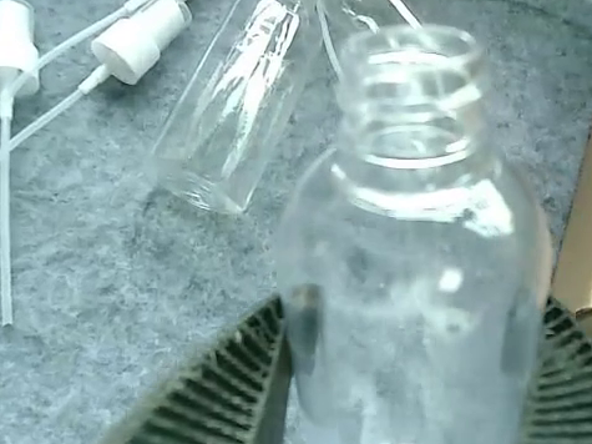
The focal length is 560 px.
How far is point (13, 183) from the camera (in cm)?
22.5
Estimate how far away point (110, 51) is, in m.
0.23
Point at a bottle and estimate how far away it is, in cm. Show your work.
Pixel: (224, 126)
Opposite edges: (201, 61), (292, 107)
Size in pixels = √((292 - 201)² + (107 - 61)²) = 102 px
True size ≈ 4.7 cm
Distance = focal length × true size / size in pixels = 560 × 4.7 / 102 = 25.8 cm
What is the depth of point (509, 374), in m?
0.10
